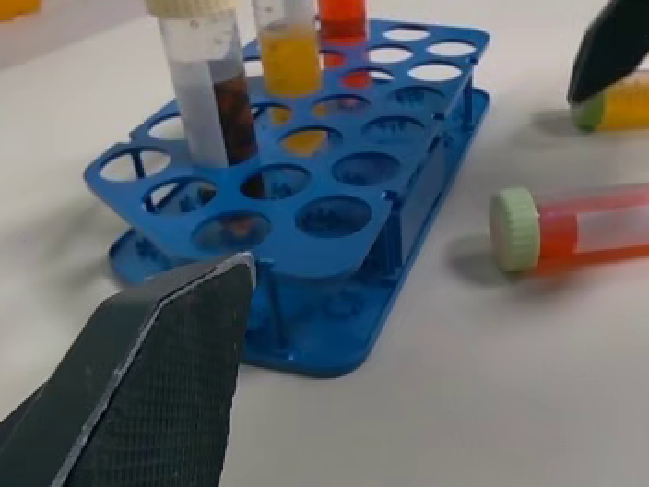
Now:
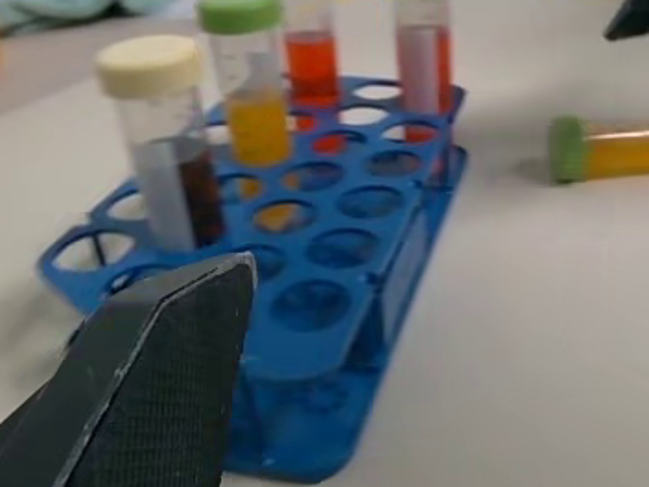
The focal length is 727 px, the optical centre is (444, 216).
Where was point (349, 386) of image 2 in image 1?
[366, 297]
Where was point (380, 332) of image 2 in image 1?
[398, 249]
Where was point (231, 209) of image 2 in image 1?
[262, 133]
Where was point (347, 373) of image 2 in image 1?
[365, 285]
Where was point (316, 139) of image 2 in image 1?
[344, 74]
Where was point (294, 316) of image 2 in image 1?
[317, 224]
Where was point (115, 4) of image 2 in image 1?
out of view
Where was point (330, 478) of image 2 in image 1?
[346, 375]
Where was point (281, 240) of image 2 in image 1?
[307, 161]
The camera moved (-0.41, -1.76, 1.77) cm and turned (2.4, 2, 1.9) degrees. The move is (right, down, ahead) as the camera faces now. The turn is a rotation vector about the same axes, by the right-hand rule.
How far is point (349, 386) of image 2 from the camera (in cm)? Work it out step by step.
Same point in image 1: (366, 297)
Lens distortion: small
Without the rotation = (366, 297) rotated by (-2.4, -2, -1.9) degrees = (343, 331)
Parallax in y = 331 - 386 = -55 px
Pixels from centre = 331 - 216 = 115 px
Depth = (focal length * move down - pixels from centre * move ahead) / parallax = (727 * (-1.76) - 115 * 1.77) / (-55) = (-1279.52 - 203.55) / (-55) = -1483.07 / (-55) = 27.0 cm
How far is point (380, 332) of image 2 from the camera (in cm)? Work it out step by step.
Same point in image 1: (398, 249)
Lens distortion: small
Without the rotation = (398, 249) rotated by (-2.4, -2, -1.9) degrees = (374, 282)
Parallax in y = 282 - 332 = -50 px
Pixels from centre = 282 - 216 = 66 px
Depth = (focal length * move down - pixels from centre * move ahead) / parallax = (727 * (-1.76) - 66 * 1.77) / (-50) = (-1279.52 - 116.82) / (-50) = -1396.34 / (-50) = 27.9 cm
